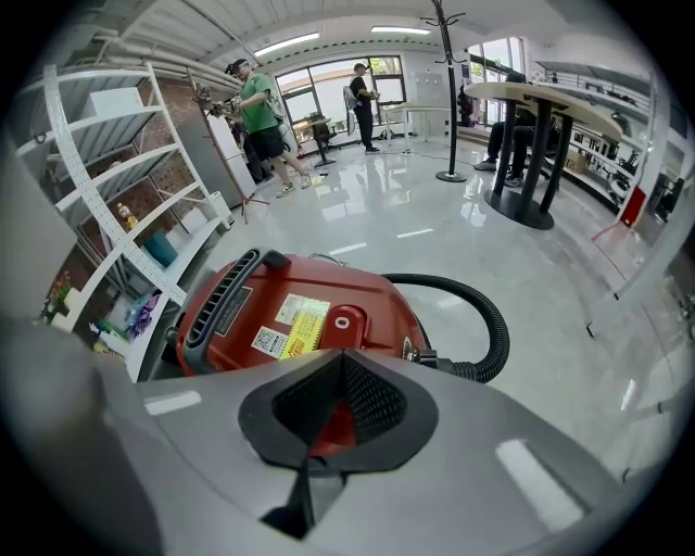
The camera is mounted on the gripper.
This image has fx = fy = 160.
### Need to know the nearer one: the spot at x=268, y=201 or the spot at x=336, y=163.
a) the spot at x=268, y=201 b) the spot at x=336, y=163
a)

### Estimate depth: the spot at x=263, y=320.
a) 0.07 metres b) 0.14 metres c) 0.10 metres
b)

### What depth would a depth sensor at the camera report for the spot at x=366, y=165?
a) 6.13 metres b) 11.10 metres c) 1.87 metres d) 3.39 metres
c)

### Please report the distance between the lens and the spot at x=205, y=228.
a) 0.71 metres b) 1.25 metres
b)

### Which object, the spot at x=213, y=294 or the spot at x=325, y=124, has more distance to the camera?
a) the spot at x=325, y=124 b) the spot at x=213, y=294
a)

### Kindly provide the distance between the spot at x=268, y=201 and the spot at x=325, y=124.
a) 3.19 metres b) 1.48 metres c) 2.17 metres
a)

